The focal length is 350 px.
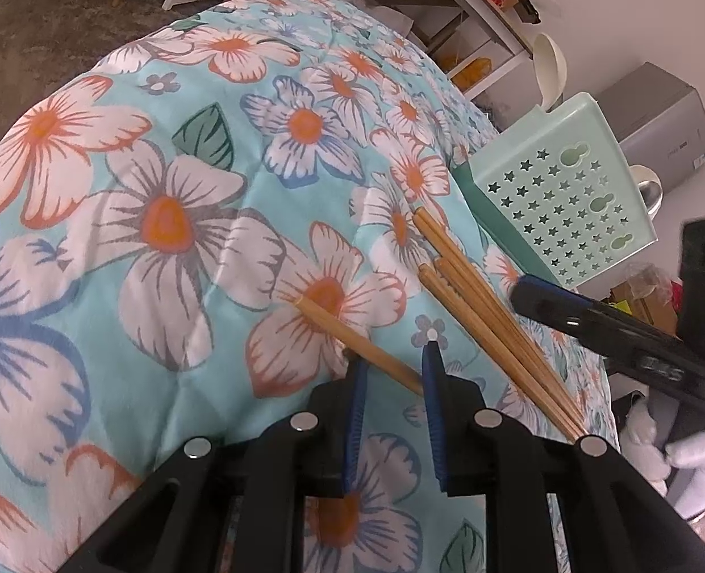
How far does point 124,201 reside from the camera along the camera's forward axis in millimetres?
81

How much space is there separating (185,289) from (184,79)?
0.297 ft

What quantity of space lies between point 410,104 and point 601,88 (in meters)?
2.543

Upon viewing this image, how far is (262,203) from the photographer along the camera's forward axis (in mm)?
116

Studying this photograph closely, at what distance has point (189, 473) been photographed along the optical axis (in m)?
0.061

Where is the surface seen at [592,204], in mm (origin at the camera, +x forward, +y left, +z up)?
(245, -207, 70)

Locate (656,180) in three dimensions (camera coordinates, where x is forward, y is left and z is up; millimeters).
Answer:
(235, -298, 103)

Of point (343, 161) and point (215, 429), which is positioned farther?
point (343, 161)

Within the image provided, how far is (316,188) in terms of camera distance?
13.7 centimetres

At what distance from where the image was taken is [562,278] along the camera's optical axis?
0.315m

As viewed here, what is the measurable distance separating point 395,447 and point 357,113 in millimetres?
174

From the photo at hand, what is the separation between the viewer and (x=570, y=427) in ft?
0.686

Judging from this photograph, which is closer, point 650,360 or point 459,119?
point 650,360

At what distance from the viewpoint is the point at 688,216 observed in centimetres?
141.5

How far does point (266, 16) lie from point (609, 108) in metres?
2.410

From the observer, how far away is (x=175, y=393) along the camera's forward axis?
7.4 cm

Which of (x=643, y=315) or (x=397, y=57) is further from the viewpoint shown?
(x=643, y=315)
